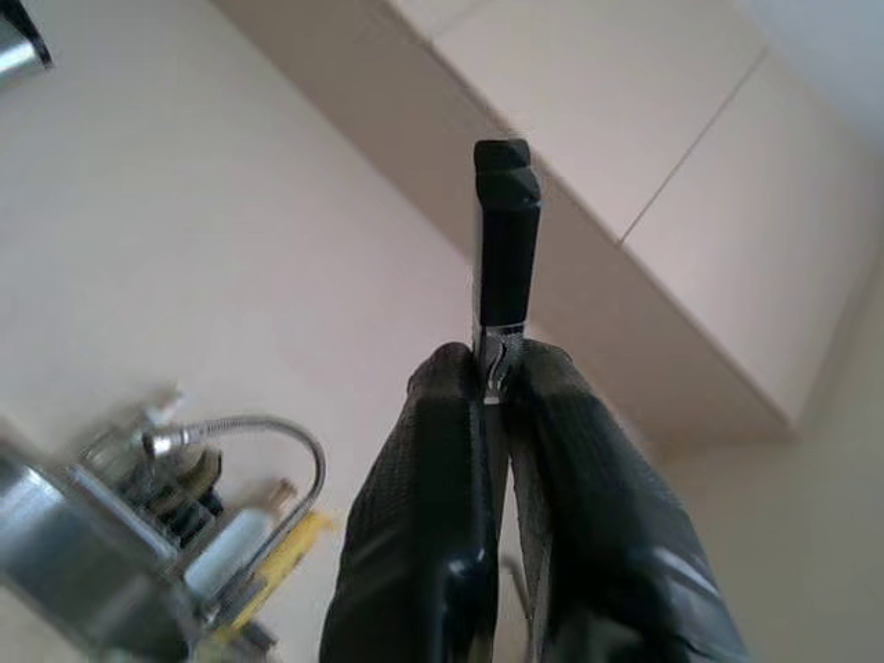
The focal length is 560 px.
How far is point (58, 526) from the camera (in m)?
0.686
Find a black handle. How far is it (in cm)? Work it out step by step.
Position in the image: (506, 234)
Edges: (507, 140), (512, 332)
Span in pixels = √((512 − 507)² + (332 − 140)²) = 192 px
True span ≈ 2.8 cm
Distance = focal length × true span / span in pixels = 560 × 2.8 / 192 = 8.2 cm
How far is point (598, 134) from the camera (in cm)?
87.4
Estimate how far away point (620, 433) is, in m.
0.069
